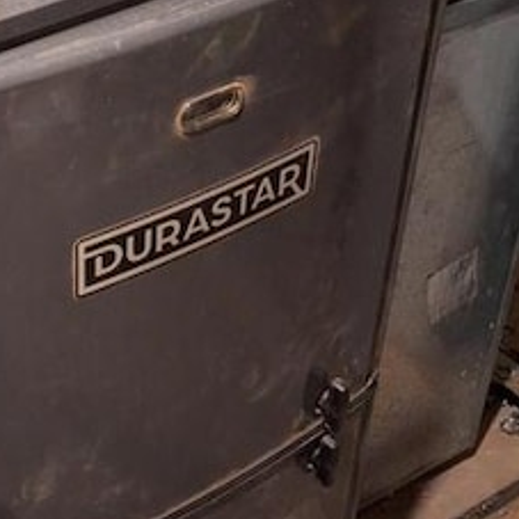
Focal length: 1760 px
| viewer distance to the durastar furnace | 1.25m. |
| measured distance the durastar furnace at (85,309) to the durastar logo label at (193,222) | 0.10m. |
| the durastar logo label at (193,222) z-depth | 1.26m. |
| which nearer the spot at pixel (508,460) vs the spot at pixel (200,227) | The spot at pixel (200,227). |
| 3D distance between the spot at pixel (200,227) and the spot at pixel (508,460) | 1.01m. |
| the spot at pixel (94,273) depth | 1.23m. |
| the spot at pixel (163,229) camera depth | 1.25m. |
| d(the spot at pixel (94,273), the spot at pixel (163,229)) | 0.06m. |
